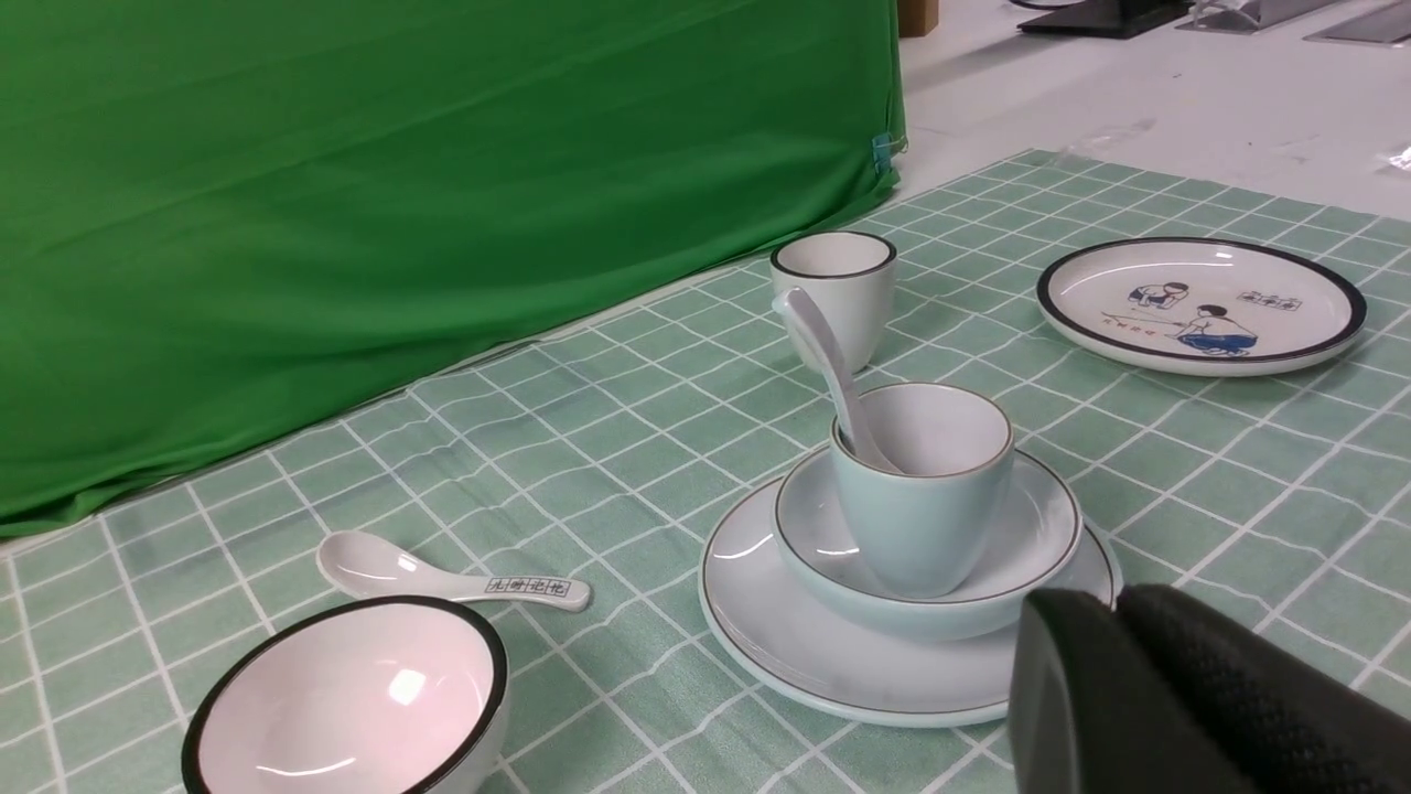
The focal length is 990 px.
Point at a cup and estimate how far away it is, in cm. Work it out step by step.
Location: (918, 514)
Endpoints: (838, 490), (1008, 490)
Apparent size = 1008 - 838 = 170 px
Real size ≈ 6.8 cm
Depth = focal length * real size / apparent size = 990 * 6.8 / 170 = 39.6 cm
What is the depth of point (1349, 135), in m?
0.942
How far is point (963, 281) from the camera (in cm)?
74.1
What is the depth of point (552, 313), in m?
0.734
